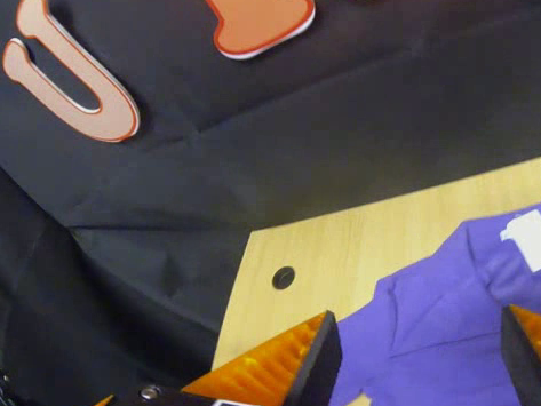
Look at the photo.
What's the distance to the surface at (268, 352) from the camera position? 122 mm
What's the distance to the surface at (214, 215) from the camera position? 716 mm
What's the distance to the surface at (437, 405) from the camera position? 327 mm
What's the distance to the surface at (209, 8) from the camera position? 303 mm
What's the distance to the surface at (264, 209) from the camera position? 689 mm
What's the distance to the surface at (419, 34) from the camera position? 293 mm
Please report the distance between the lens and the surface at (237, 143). 500 mm
